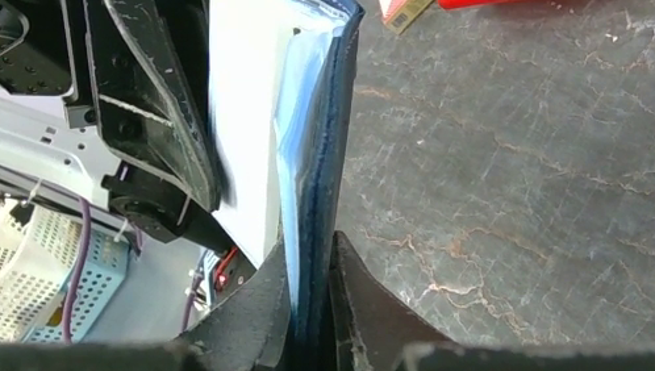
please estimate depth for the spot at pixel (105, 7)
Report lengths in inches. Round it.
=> around 9in
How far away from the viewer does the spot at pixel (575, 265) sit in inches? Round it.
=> around 11in
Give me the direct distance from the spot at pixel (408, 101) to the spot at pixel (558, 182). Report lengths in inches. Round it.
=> around 7in
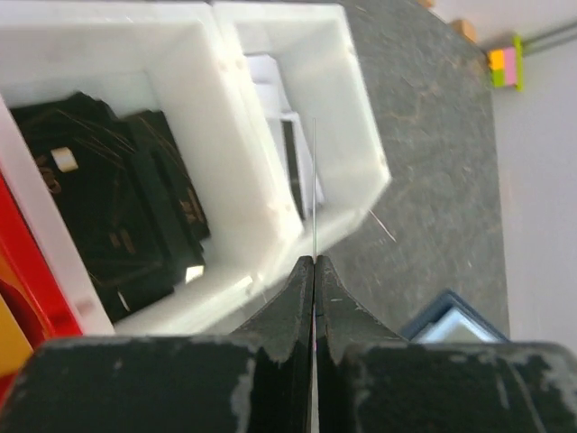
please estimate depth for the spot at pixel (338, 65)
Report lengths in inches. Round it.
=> around 12in
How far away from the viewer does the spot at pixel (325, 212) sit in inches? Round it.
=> around 13in
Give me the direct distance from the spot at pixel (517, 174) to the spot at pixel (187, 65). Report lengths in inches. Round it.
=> around 26in
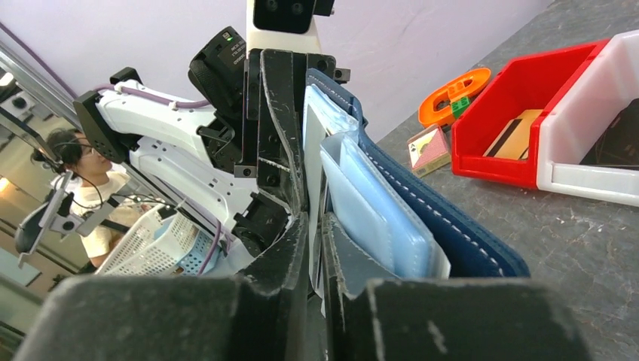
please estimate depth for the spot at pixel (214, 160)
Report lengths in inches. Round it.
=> around 15in
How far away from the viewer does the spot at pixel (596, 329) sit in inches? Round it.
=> around 10in
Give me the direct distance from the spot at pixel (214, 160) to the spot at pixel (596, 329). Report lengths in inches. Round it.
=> around 15in
